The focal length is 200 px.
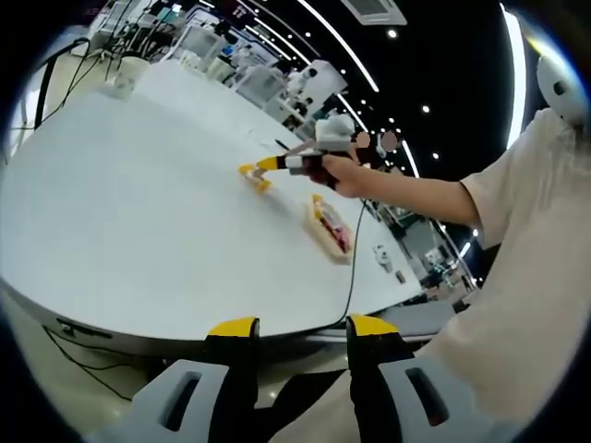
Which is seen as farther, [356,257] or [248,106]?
[248,106]

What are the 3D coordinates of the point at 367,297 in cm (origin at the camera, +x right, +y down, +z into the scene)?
(19.3, 20.1, 50.2)

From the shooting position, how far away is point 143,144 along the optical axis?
0.727 ft

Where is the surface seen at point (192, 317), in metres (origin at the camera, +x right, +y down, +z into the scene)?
(-0.106, 0.092, 0.159)

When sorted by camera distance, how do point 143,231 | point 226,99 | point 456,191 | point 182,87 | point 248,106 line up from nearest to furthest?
point 143,231, point 456,191, point 182,87, point 226,99, point 248,106

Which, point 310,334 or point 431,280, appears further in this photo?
point 431,280

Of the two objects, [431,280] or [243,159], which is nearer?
[243,159]

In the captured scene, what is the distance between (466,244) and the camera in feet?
12.84

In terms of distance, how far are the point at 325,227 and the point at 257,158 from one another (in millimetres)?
270

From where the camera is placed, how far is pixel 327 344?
11.55 inches

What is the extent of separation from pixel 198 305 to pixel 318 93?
19.137 ft

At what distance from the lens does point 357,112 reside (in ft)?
16.65

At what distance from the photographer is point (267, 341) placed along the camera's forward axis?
0.746 feet

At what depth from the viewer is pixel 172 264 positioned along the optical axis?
177mm

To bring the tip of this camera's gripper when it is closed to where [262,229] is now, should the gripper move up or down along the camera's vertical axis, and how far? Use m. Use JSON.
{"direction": "up", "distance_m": 0.045}

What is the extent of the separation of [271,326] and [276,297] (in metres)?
0.05

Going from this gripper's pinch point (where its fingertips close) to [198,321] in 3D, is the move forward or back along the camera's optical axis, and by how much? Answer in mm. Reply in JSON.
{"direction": "forward", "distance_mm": 37}

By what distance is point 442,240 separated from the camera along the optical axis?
446.3 cm

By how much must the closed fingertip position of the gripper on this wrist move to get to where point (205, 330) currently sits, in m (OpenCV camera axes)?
(-0.092, 0.055, 0.036)

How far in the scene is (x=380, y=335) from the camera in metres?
0.08

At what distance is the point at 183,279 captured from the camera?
0.583ft

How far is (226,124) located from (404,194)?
20.54 inches

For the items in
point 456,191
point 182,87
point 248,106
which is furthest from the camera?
point 248,106

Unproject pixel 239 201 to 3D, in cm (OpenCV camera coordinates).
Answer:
(-10.7, -4.4, 34.1)

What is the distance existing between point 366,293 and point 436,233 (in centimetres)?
555.3

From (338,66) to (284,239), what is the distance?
20.467 ft

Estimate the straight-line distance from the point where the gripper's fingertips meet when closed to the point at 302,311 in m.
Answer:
0.18
